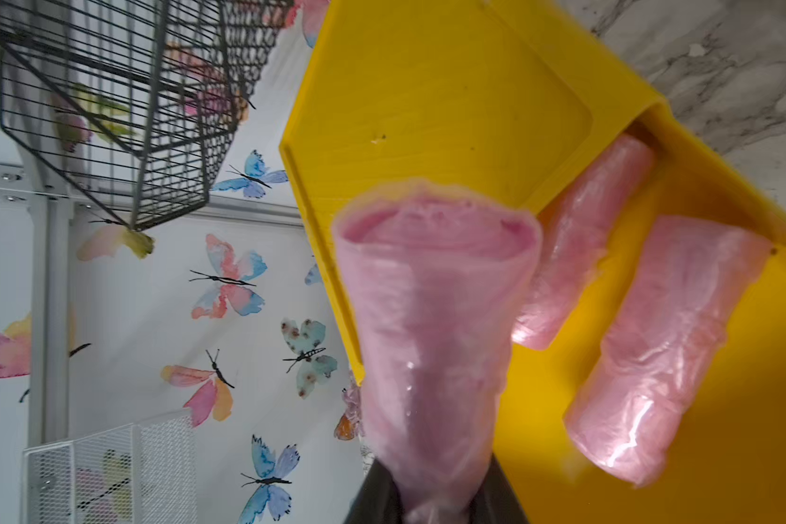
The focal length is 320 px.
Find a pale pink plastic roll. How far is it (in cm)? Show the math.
Pixel: (702, 260)
Opposite edges: (599, 466), (719, 223)
Size in pixels = √((719 − 599)² + (466 − 223)²) = 271 px
Real size ≈ 10.2 cm
Depth = focal length × real size ÷ size in pixels = 320 × 10.2 ÷ 271 = 12.0 cm
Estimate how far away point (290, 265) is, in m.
0.661
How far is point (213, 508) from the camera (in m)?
0.501
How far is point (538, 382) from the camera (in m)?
0.188
